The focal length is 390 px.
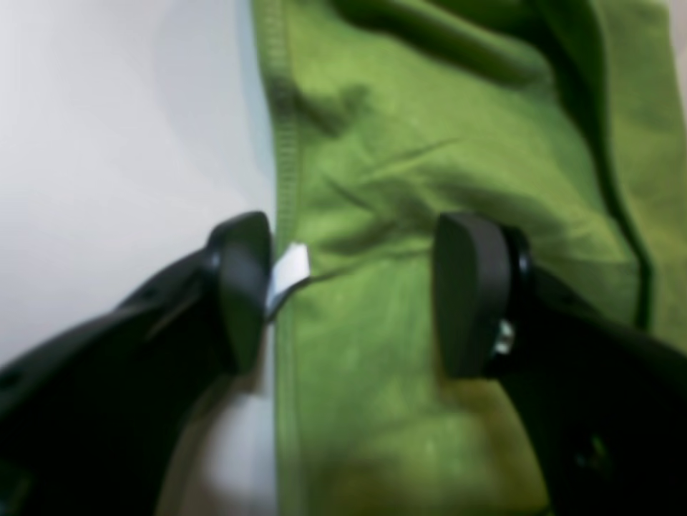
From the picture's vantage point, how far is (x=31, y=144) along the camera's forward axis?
0.098 metres

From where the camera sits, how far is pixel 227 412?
108mm

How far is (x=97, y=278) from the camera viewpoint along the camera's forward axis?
0.100 m

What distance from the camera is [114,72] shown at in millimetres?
108

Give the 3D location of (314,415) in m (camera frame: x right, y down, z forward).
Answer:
(-0.008, 0.046, 0.114)

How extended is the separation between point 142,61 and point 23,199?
0.159 ft

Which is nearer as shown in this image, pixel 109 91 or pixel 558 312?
pixel 558 312

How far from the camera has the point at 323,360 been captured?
116 millimetres

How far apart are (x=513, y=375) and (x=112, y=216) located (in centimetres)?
10.6

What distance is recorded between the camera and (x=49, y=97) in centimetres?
10.1

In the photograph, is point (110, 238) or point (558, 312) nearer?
point (558, 312)

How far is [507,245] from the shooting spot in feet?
0.266

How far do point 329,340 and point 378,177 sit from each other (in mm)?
51

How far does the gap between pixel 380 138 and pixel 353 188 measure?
0.060ft

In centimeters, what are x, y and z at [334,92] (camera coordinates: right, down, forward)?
(-0.2, -4.8, 11.4)

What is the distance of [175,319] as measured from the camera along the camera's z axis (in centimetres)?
7.3

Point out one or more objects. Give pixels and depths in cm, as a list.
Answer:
- small white tag (287, 276): 10.9 cm
